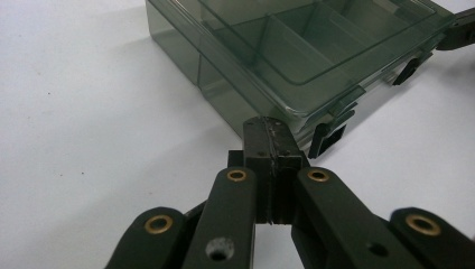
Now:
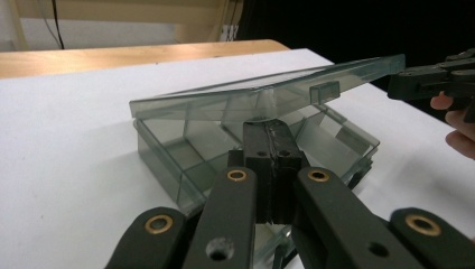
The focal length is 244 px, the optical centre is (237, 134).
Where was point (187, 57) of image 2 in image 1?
out of view
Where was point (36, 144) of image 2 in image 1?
[32, 21]
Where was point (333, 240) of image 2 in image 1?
on the gripper
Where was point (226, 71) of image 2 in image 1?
out of view
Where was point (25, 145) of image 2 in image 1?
[19, 22]
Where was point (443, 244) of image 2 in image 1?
on the gripper
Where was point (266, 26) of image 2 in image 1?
out of view
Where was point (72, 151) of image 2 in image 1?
[74, 31]
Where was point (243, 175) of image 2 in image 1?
on the gripper
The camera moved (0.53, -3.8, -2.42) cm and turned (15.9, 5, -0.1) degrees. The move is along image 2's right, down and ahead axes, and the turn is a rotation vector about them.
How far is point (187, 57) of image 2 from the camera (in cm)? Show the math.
In image 1: out of view, so can't triangulate
Depth by eye ~ 43.4 cm
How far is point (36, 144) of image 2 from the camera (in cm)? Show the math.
In image 1: (32, 21)
Lens distortion: small
With the camera's turn undone = (32, 21) rotated by (-15.9, -5, 0.1) degrees = (13, 90)
Disparity in y = 90 - 144 = -54 px
Pixels from centre = 90 - 134 = -44 px
Depth = (focal length * move down - pixels from centre * move ahead) / disparity = (244 * (-3.8) - (-44) * (-2.42)) / (-54) = (-927.2 - 106.48) / (-54) = -1033.68 / (-54) = 19.1 cm
